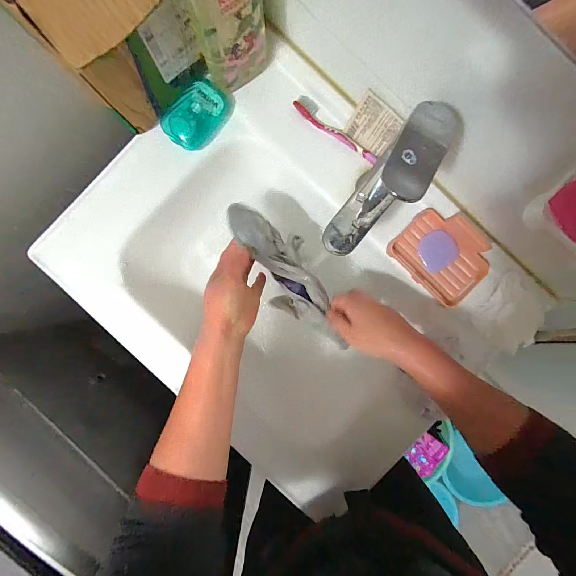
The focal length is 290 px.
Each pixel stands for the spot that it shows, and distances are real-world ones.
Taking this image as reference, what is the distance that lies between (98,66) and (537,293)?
593 mm

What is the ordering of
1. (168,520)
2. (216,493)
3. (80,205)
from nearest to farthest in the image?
(168,520) < (216,493) < (80,205)

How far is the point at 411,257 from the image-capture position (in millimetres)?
417

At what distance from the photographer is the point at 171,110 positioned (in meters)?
0.387

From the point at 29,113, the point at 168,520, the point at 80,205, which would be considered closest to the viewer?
the point at 168,520

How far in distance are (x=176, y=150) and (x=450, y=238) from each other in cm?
40.3

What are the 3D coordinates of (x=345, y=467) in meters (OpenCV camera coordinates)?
(0.085, 0.264, 0.427)

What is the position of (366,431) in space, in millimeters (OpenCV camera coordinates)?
(119, 218, 439)

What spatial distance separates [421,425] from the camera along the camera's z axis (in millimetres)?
413

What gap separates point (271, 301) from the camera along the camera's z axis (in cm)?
48.4

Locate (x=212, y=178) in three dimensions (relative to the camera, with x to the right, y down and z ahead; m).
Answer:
(-0.117, -0.169, 0.450)

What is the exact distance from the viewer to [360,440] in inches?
17.20

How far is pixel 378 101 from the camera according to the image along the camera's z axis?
351mm

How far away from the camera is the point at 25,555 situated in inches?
11.56

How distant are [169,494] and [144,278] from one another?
0.300m

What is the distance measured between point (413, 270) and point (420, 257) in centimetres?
2.1

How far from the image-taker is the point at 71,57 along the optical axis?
23.3 cm

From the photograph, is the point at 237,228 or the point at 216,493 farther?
the point at 237,228

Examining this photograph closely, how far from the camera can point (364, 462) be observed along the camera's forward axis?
1.396 feet

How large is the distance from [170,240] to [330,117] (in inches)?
11.86

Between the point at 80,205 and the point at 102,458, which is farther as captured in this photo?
the point at 102,458

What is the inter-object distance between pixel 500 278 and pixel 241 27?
446mm

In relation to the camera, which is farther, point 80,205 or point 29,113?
point 29,113
